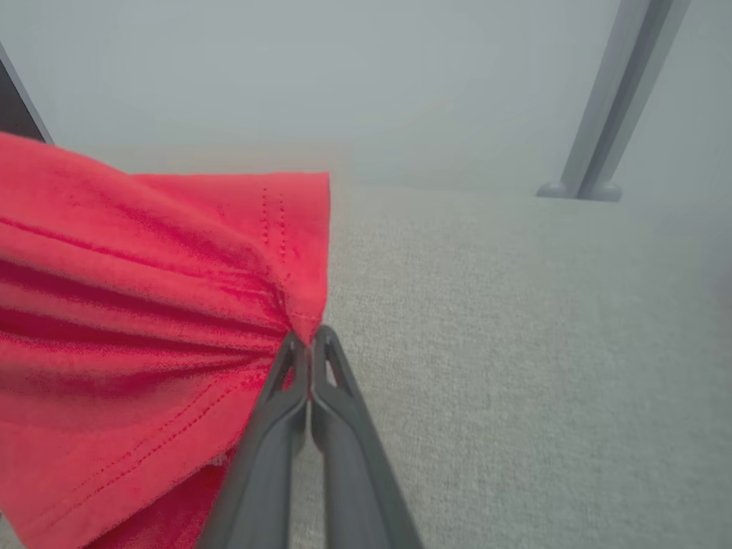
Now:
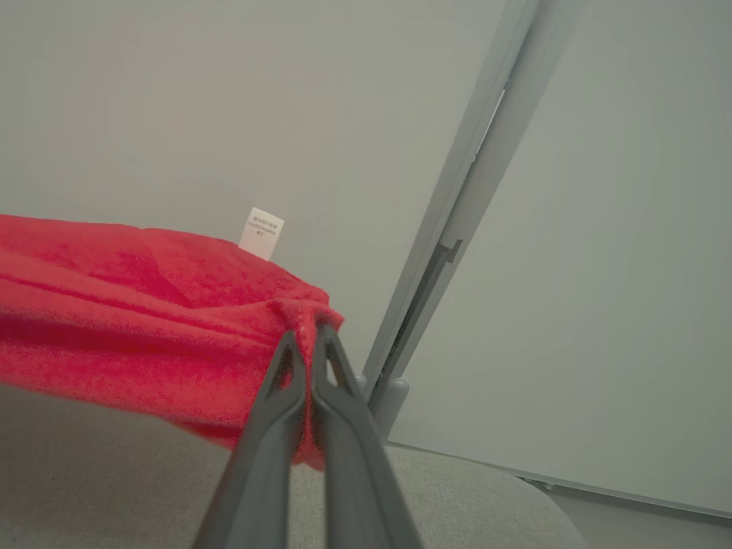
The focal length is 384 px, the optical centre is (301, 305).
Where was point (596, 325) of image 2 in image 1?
out of view
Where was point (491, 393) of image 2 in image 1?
[679, 148]
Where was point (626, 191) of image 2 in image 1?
out of view
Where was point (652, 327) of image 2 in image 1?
out of view
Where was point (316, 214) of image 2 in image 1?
out of view
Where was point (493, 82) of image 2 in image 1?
out of view
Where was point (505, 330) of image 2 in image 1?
[693, 51]
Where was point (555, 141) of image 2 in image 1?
out of view
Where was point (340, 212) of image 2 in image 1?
out of view
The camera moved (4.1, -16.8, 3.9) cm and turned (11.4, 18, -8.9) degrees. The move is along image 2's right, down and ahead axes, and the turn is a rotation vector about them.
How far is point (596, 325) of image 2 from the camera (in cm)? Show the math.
Match in image 1: out of view, so can't triangulate
Depth by eye ≈ 51.3 cm
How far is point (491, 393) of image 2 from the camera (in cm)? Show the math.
Match in image 1: (679, 148)
Lens distortion: too large to triangulate
Depth by eye ≈ 60.5 cm
